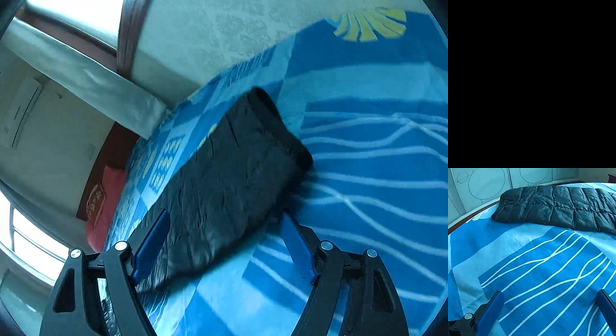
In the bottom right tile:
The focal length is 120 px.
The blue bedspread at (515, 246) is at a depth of 14 cm.
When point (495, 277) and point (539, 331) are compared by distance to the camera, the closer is point (539, 331).
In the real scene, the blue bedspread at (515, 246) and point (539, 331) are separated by 10 cm, point to point.
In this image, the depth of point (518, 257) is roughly 13 cm.
